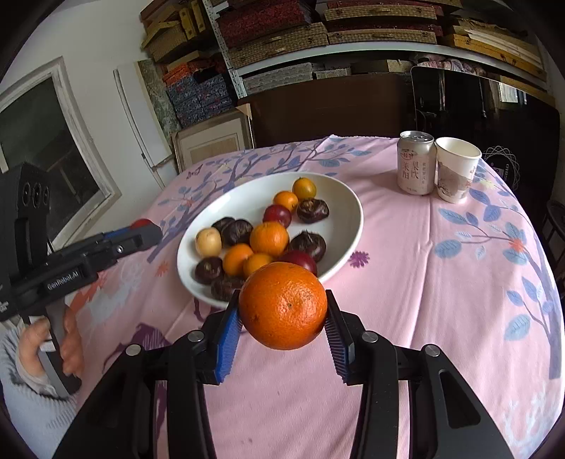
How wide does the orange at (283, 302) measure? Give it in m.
0.043 m
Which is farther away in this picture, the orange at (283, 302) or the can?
The can
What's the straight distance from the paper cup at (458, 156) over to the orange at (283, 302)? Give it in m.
0.285 m
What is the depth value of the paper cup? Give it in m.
0.199 m
